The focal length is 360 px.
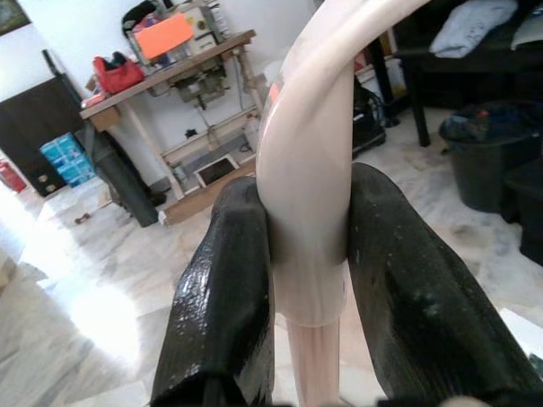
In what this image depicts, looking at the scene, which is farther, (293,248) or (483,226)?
(483,226)

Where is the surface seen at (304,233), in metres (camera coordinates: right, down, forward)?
(0.007, 0.007, 0.082)

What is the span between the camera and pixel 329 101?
0.065 metres

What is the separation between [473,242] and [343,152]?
1.168m

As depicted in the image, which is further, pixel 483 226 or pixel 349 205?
pixel 483 226

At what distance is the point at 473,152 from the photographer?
41.60 inches

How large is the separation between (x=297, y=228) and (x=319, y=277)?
0.020 metres

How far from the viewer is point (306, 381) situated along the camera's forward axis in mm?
130

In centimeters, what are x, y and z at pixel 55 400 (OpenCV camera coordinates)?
(-71.4, 65.0, 120.2)

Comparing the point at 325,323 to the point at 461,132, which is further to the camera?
the point at 461,132

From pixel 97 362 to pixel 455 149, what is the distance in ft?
4.563

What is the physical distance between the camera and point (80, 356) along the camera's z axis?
4.389 ft

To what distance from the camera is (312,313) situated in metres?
0.106

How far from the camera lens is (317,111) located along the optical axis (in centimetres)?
6.5

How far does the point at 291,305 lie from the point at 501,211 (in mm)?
1222

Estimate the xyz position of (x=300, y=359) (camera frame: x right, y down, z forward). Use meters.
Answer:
(0.010, 0.054, 0.126)

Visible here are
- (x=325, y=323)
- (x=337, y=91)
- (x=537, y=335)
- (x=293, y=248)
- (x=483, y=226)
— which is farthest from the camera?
(x=483, y=226)

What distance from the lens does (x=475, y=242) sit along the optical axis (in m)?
1.074

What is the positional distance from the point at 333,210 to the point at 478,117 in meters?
1.240

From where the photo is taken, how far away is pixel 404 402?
0.074 metres

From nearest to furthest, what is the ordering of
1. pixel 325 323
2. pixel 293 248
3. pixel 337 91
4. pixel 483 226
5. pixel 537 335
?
pixel 337 91 → pixel 293 248 → pixel 325 323 → pixel 537 335 → pixel 483 226

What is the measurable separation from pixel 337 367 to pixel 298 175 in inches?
3.51

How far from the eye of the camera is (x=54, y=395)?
4.002 feet
